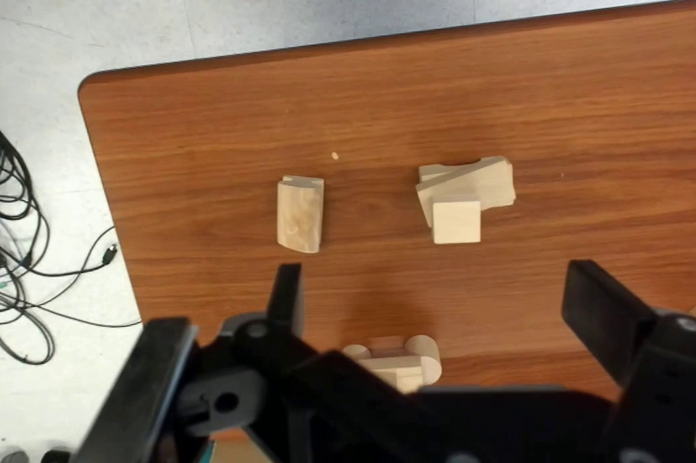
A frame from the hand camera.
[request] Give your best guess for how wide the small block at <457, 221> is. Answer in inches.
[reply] 1.3 inches.
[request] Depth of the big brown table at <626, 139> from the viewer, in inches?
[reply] 14.2 inches.
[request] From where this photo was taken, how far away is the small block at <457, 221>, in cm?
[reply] 33.9 centimeters.
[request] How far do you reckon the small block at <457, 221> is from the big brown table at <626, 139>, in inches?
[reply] 5.7 inches.
